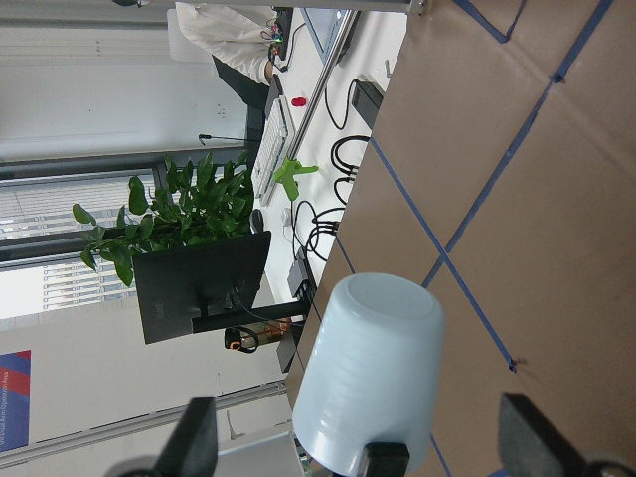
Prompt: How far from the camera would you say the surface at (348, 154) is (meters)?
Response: About 0.951 m.

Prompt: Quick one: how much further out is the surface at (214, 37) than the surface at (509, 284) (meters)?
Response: About 1.116 m.

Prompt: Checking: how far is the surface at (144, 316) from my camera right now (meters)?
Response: About 1.196 m.

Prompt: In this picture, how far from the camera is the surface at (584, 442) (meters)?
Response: About 0.433 m.

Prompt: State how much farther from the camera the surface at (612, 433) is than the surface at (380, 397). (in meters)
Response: About 0.197 m.

